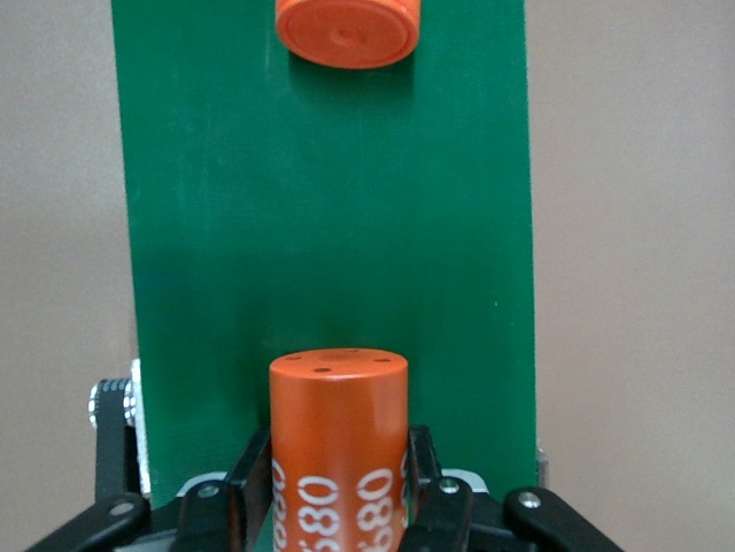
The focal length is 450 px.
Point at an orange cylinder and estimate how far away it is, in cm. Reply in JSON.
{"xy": [339, 461], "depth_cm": 12.5}
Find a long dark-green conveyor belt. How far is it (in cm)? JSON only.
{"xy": [327, 231], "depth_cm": 16.2}
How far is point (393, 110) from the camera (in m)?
0.166
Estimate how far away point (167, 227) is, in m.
0.151
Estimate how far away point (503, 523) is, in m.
0.107
